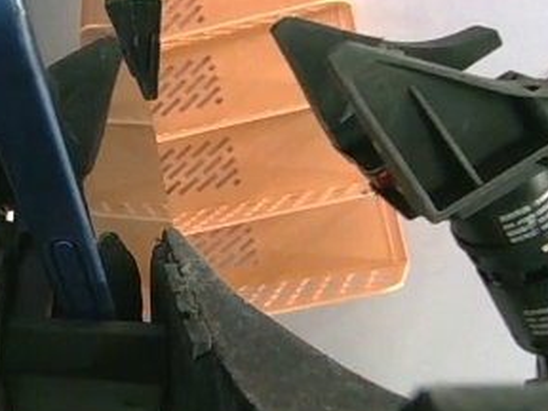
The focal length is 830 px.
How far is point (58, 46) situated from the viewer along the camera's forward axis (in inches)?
3.57

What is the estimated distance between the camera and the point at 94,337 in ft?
0.362

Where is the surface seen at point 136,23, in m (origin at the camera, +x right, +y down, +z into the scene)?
(-0.025, -0.033, 0.149)

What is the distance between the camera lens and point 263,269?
2.645 ft

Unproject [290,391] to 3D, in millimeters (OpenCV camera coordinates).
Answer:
(1, 17, 78)

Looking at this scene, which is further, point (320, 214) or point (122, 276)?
point (320, 214)

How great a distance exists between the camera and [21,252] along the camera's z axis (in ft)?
0.409

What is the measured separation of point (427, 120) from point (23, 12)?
28.7 cm

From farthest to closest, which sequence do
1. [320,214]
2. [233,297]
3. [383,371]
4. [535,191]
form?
[383,371]
[320,214]
[535,191]
[233,297]

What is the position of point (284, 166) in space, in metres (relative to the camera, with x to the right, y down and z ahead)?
(0.007, -0.037, 0.786)

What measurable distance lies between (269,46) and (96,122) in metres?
0.672

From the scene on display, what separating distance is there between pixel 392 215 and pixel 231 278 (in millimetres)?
161

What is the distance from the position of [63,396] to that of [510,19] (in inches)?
27.03

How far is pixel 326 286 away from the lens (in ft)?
2.486

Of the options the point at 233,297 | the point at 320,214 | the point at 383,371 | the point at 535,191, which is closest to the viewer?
the point at 233,297

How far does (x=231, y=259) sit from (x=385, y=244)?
0.467 feet

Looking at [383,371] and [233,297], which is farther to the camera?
[383,371]

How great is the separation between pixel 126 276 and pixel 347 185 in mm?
668

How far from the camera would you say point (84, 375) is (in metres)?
0.110

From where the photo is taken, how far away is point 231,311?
10.1cm

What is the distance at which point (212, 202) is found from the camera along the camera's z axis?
80.6cm

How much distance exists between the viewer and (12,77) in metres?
0.082
